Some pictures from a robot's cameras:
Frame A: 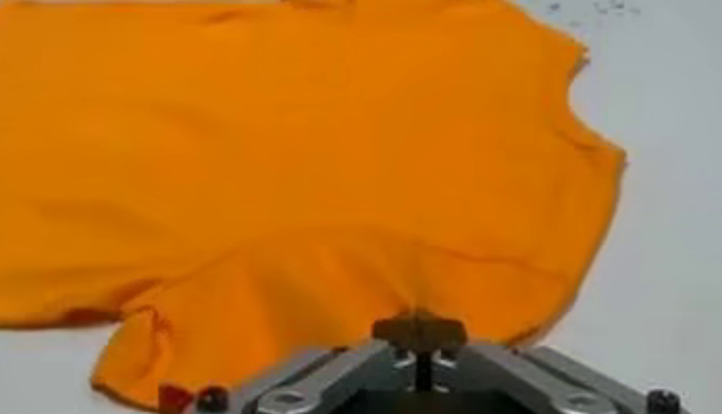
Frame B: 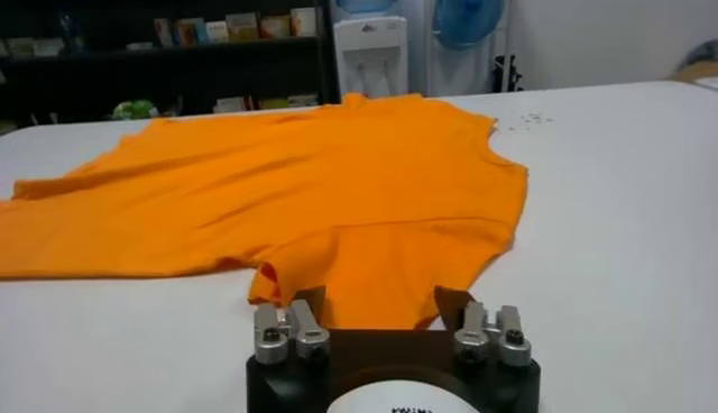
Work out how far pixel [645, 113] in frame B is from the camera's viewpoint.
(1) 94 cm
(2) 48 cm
(2)
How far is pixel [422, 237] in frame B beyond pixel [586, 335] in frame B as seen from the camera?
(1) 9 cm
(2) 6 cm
(1)
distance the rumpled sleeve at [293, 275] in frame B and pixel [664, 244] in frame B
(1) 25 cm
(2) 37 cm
(1)
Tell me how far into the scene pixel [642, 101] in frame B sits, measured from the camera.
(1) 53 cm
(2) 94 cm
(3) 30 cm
(1)
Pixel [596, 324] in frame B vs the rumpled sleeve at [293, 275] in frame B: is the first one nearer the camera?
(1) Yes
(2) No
(1)
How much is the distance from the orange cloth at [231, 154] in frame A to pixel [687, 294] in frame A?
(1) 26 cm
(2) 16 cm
(1)
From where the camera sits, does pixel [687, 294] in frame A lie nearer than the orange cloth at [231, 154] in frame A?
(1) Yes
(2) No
(1)
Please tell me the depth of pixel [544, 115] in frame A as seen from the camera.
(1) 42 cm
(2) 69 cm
(1)
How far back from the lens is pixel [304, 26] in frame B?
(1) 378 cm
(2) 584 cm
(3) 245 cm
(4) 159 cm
(4)
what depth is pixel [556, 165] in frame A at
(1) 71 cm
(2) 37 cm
(2)
